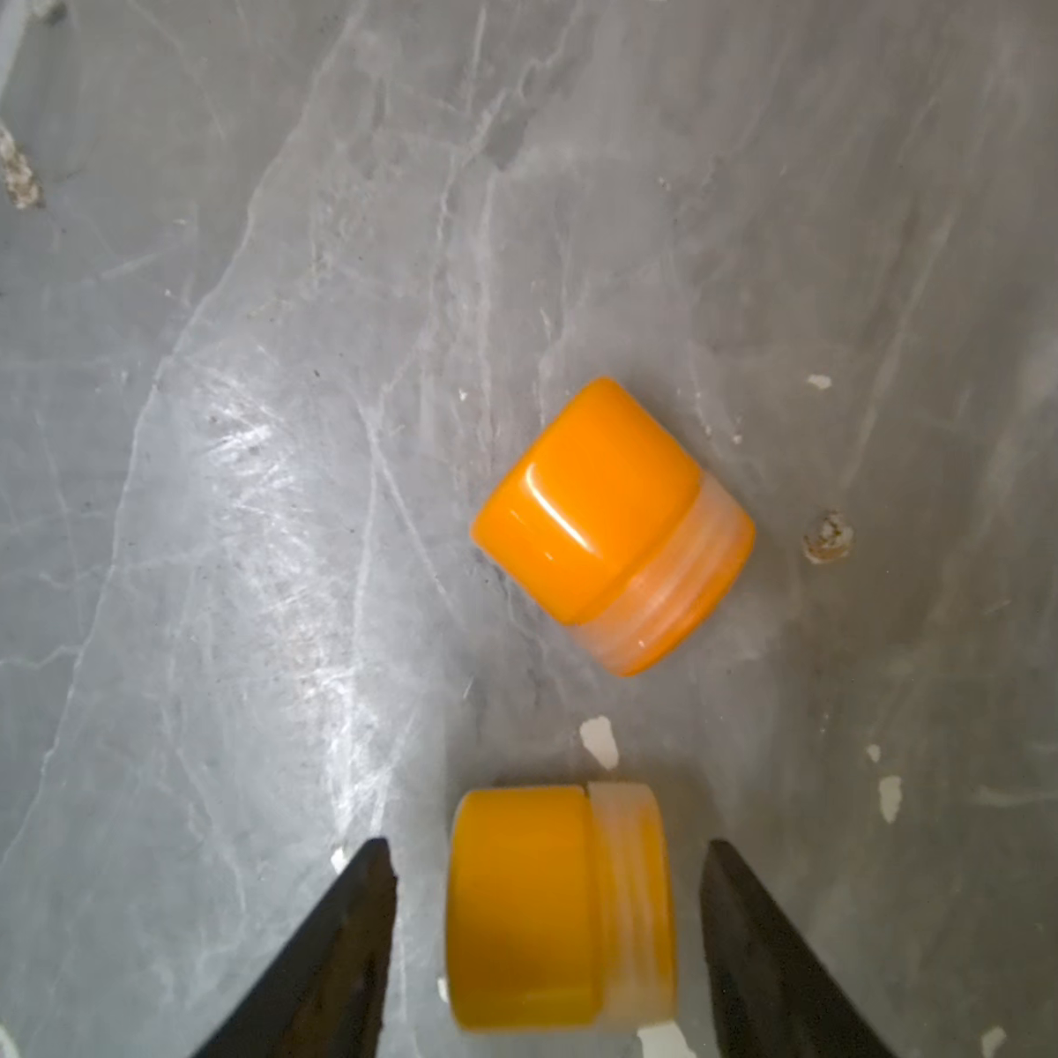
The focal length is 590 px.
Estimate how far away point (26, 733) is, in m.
0.112
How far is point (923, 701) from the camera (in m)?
0.120
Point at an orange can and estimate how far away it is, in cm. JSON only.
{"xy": [621, 534], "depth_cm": 9.0}
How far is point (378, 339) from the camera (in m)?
0.111
